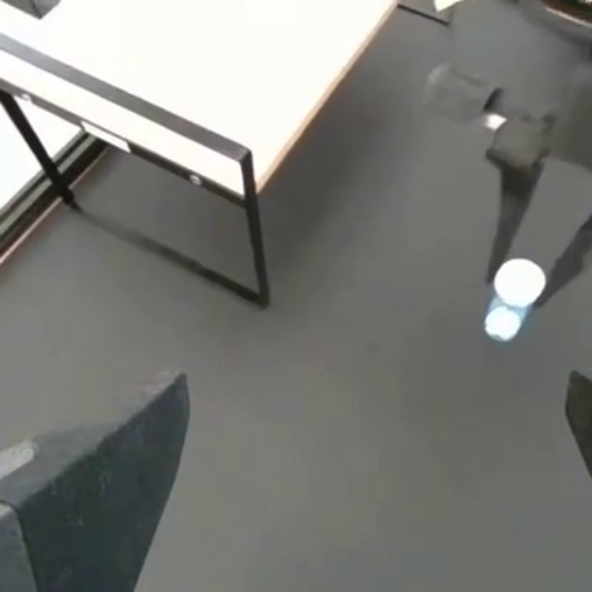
How far do the arm's fingertips sit from the white cap seen at (x=522, y=273)? Use a full sentence.
The distance from the fingertips to the white cap seen at (x=522, y=273) is 22.0 centimeters.
